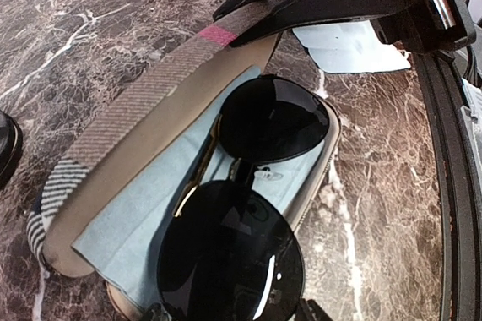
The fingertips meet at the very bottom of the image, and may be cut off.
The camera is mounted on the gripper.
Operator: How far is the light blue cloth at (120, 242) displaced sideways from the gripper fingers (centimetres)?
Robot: left by 4.3 centimetres
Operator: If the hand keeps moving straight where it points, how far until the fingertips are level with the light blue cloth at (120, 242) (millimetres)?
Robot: 18 millimetres
